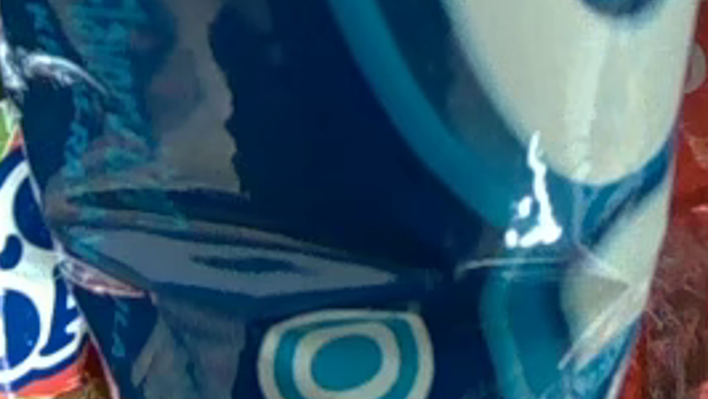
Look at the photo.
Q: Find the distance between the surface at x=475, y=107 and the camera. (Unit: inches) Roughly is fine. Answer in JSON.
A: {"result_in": 2}
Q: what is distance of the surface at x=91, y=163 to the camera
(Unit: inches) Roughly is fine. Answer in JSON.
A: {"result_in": 2}
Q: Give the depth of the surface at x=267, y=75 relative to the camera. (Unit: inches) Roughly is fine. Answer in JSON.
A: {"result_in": 2}
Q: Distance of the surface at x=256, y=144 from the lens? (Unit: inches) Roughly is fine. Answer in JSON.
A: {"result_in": 2}
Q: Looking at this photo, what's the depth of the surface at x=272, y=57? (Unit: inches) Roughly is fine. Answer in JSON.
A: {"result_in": 2}
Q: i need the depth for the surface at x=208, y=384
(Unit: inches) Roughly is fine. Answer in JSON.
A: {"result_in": 2}
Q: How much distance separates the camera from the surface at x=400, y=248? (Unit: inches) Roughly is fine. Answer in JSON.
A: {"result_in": 2}
